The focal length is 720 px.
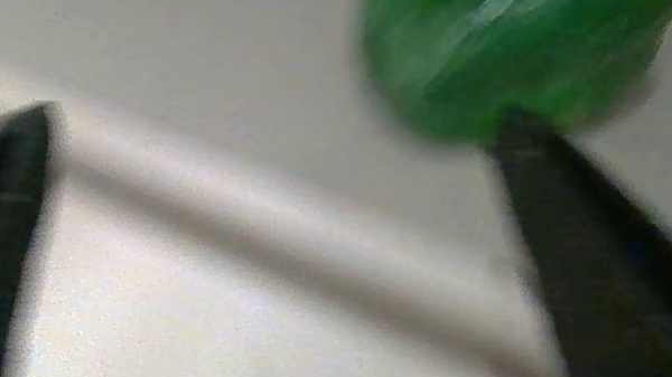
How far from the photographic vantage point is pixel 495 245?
0.210 meters

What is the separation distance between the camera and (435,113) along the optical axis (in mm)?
220

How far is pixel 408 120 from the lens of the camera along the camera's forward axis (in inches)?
9.17

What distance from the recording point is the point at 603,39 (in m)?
0.201

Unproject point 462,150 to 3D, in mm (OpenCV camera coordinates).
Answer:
(38, -12, 233)

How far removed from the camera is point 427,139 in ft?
0.767

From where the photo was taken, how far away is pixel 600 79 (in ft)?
0.712

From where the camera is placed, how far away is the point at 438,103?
0.216 meters

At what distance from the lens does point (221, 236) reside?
0.233 m

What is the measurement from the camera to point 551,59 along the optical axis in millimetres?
204
